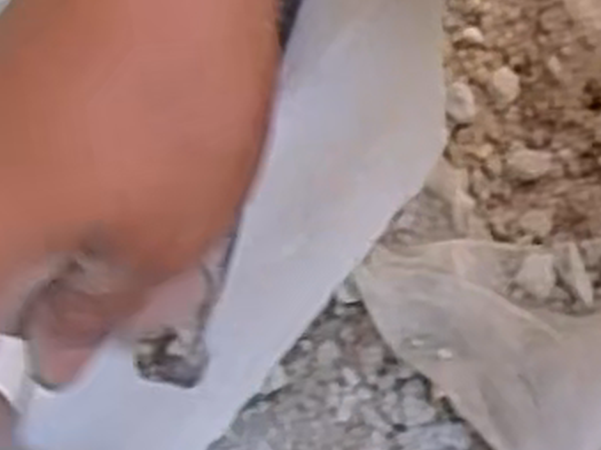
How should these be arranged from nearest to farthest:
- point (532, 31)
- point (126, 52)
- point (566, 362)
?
1. point (126, 52)
2. point (566, 362)
3. point (532, 31)

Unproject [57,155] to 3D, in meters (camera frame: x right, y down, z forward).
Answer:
(-0.049, -0.014, 0.224)

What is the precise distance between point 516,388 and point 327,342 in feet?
0.338

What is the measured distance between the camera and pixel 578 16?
62.9cm

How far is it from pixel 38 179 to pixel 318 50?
18.7 cm

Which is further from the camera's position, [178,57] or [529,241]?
[529,241]

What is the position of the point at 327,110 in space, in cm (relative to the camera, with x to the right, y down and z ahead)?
(1.0, -4.4, 41.9)

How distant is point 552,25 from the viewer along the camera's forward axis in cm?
62.9

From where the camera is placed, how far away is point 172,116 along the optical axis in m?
0.228

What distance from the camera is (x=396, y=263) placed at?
572 millimetres

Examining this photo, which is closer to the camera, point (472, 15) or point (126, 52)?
point (126, 52)

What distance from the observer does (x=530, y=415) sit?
0.529 m

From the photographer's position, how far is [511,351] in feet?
1.776

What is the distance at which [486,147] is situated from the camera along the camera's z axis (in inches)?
24.67

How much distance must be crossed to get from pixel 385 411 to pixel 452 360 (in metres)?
0.043

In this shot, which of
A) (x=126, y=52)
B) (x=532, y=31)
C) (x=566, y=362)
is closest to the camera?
(x=126, y=52)

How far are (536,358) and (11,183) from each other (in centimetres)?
36.5

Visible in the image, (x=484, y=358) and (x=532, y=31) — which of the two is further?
(x=532, y=31)

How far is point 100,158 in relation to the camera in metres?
0.225

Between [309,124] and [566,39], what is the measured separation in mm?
269

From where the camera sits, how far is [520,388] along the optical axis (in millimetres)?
535

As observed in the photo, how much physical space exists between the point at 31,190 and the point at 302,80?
0.186 metres

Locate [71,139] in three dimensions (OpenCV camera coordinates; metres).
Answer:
(-0.046, -0.017, 0.224)
